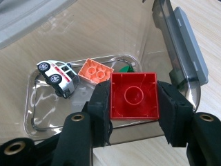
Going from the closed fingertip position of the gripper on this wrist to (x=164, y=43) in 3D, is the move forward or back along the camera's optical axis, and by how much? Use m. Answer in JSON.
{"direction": "forward", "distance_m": 0.030}

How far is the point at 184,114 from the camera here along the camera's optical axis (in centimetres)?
7.1

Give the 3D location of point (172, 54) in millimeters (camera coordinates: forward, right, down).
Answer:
(128, 54, -25)

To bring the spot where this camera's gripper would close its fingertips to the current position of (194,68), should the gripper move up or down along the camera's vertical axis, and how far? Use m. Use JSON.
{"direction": "up", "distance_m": 0.018}

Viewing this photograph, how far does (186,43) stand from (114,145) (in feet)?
0.538

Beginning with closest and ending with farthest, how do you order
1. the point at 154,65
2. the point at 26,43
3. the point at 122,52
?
the point at 154,65
the point at 122,52
the point at 26,43

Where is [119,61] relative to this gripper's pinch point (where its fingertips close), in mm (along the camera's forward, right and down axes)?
(153, -1, -45)

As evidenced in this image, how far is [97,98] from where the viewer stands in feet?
0.270

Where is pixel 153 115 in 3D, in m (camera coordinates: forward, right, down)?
(0.093, 0.027, 0.021)

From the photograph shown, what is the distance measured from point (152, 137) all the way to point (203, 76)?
0.125 m

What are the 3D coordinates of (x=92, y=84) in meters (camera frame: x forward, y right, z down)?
(0.250, -0.028, 0.003)

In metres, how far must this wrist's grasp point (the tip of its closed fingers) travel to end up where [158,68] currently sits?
0.071

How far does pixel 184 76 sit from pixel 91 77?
0.151m

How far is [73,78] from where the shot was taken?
0.225 m

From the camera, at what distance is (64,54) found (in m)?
0.285

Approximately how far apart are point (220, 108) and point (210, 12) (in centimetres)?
19.4

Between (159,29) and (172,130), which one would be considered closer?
(172,130)

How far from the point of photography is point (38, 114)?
9.79 inches

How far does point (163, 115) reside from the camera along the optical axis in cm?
8.5

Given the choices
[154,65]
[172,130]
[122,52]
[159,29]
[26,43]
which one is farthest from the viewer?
[26,43]

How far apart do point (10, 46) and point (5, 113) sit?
0.434ft

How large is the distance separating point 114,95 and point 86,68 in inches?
5.68

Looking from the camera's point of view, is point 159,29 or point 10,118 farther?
point 10,118

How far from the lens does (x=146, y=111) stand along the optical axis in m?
0.096

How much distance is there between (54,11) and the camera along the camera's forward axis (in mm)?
320

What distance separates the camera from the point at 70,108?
0.806 ft

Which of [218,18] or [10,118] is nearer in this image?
[10,118]
